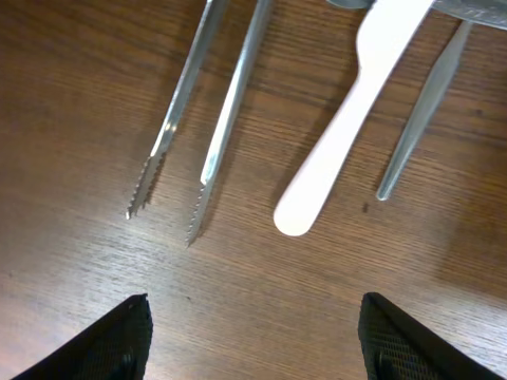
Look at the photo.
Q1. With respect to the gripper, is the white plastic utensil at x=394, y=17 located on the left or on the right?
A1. Right.

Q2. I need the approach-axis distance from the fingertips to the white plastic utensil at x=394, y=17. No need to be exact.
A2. 106mm.

